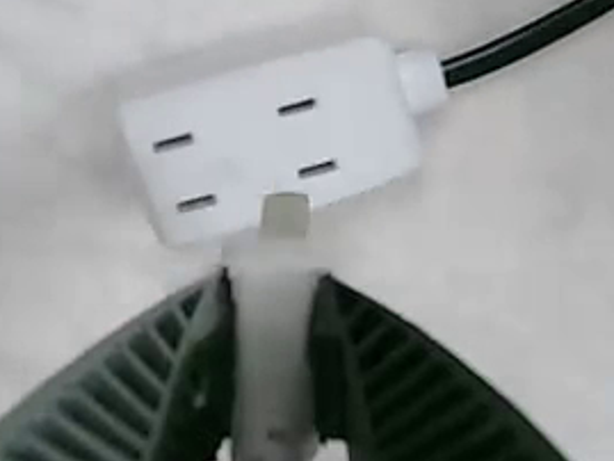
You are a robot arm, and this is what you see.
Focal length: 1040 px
### Could you estimate how far the white two-prong plug located at (265, 375) is from the camera in metres?
0.128 meters

### Distance of the white outlet block located at (275, 144) from the lens in metres?
0.186 meters

### Is point (60, 309) more than 0.3 meters from where the picture was taken? (yes/no)
no

### What's the depth to point (249, 37) in metres?
0.174 meters

### Distance, the white two-prong plug located at (265, 375) to the white outlet block located at (275, 144) in metres?
0.067 meters

### distance from camera to point (131, 204) in metres?
0.193 meters

### Range to point (553, 74) in metres?
0.182 meters

### Give me the depth of point (352, 247). Give it in metres.
0.202 meters

